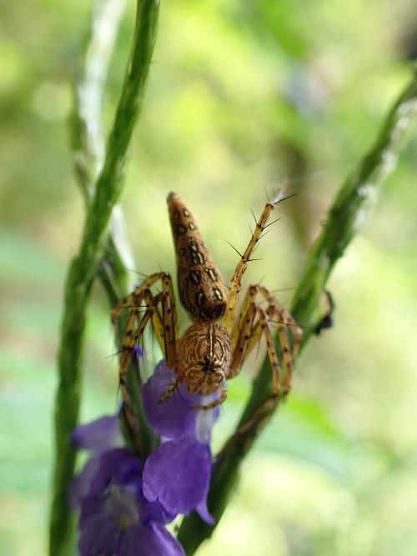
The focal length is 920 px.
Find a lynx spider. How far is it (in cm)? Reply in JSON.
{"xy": [208, 316], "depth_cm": 5.4}
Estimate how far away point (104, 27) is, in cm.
6.0
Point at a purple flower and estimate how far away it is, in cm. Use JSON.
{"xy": [178, 448], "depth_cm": 4.9}
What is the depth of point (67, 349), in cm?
5.0
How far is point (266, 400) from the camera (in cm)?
5.0
